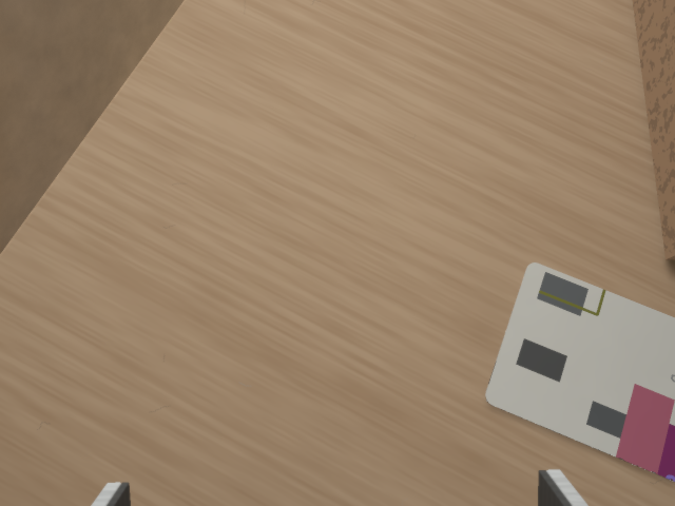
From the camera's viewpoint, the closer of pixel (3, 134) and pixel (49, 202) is pixel (49, 202).
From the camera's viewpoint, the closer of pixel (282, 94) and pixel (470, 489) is pixel (470, 489).
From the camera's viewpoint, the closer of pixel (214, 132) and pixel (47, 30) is pixel (214, 132).
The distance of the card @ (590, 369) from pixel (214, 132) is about 16.0 centimetres.
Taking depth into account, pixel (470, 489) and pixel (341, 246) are 9.3 centimetres apart.
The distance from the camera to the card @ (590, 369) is 20.4 centimetres.
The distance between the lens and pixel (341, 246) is 21.4 centimetres.
